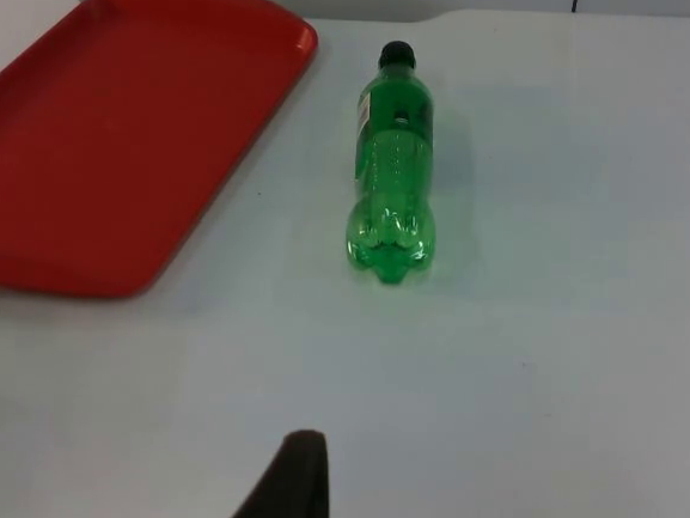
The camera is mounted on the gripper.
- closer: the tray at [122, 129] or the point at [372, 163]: the point at [372, 163]
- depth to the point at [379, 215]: 47.8 centimeters
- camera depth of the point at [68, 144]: 62.3 centimeters
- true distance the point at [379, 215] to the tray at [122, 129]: 27.5 centimeters
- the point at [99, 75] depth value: 68.8 centimeters
